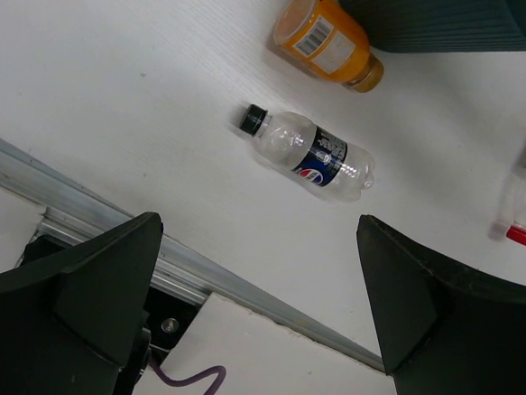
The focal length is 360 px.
**Question:** If horizontal pixel positions are counted from the image's right edge, is the orange bottle located at (x=327, y=41)'s value smaller or larger than the gripper's?
**Answer:** smaller

**Question:** To push the dark-label bottle located at (x=311, y=155) toward the gripper, which side of it should your hand go on, left or right, as seen from the camera?
**Answer:** right

